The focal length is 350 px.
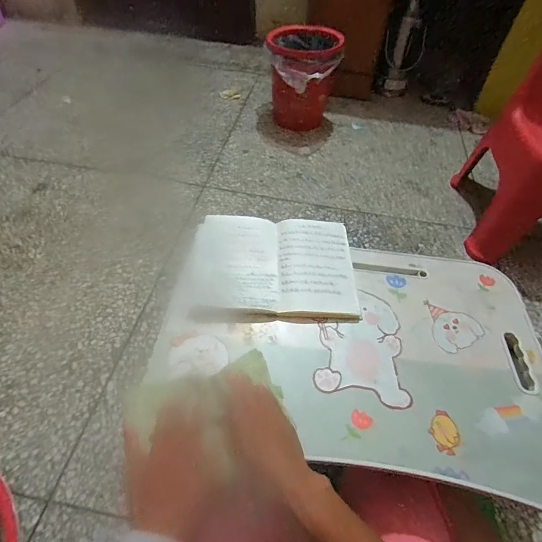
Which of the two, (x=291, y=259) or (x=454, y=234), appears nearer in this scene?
(x=291, y=259)

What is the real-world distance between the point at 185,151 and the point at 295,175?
38.0 cm

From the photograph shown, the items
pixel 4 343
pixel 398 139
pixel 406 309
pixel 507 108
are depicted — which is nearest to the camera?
pixel 406 309

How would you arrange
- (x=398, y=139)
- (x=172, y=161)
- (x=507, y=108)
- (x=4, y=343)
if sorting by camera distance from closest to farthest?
(x=4, y=343), (x=507, y=108), (x=172, y=161), (x=398, y=139)

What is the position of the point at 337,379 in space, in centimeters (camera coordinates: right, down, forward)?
(9.8, 16.0, 51.3)

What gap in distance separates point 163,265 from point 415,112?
1192mm

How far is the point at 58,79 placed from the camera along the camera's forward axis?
1.390 metres

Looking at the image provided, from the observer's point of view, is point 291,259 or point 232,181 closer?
point 291,259

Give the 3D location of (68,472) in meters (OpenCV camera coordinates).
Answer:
(-0.357, 0.356, 0.617)

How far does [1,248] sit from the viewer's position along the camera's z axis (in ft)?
2.944

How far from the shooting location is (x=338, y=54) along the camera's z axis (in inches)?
42.35

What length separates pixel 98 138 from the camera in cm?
119.7

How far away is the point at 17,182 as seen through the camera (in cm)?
104.4

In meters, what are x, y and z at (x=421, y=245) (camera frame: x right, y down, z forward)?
(0.427, -0.071, 0.991)

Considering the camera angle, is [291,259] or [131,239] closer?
[291,259]

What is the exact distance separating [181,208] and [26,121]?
2.416ft

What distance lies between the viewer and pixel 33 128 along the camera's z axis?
1.220 meters

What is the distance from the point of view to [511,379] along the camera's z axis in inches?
20.27

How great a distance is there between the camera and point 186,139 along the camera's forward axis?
1.210 meters

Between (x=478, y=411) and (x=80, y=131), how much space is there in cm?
139.0

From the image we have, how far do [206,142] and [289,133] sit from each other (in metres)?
0.308

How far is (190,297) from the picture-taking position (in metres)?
0.562

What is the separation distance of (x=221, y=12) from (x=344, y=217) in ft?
3.794
